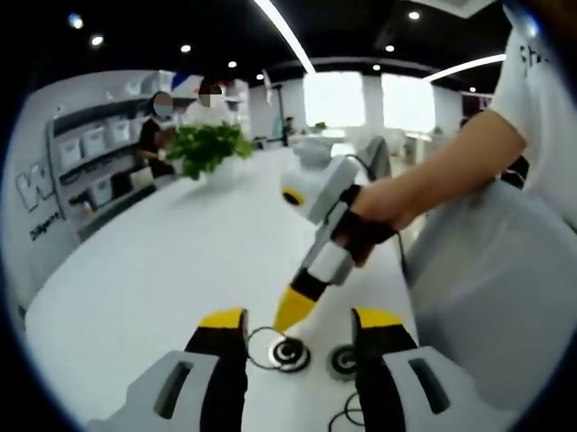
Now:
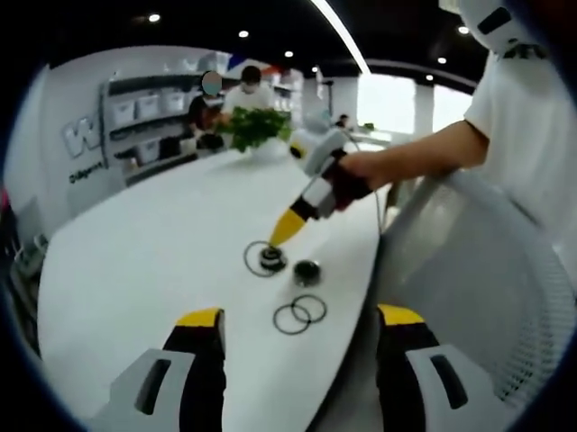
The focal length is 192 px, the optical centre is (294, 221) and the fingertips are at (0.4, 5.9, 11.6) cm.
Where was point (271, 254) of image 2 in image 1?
[289, 353]
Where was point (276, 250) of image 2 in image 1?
[293, 344]
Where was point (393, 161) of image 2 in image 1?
[420, 188]
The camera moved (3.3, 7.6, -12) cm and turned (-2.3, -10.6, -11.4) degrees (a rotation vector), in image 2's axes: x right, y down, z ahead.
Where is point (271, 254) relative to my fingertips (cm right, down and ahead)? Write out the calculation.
Same point in image 1: (289, 353)
Lens distortion: too large to triangulate
Depth by eye ≈ 29.0 cm
Right of the camera = (x - centre x) · depth / focal length = (271 - 294) · 29.0 / 192 = -3.5 cm
Down from the camera = (y - centre y) · depth / focal length = (254 - 221) · 29.0 / 192 = 5.0 cm
Offset = (right, down, depth) - fingertips = (-3.5, 5.0, 29.0) - (0.4, 5.9, 11.6) = (-3.9, -0.9, 17.4) cm
Would closing now pinch that exact spot? no
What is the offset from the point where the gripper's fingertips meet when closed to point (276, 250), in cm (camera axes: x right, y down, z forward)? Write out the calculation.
Same point in image 1: (293, 344)
Lens distortion: too large to triangulate
Depth by eye ≈ 29.7 cm
Right of the camera ≈ -3.0 cm
Down from the camera ≈ 4.5 cm
Offset = (right, down, depth) - fingertips = (-3.0, 4.5, 29.7) - (0.4, 5.9, 11.6) = (-3.4, -1.4, 18.1) cm
Would closing now pinch that exact spot? no
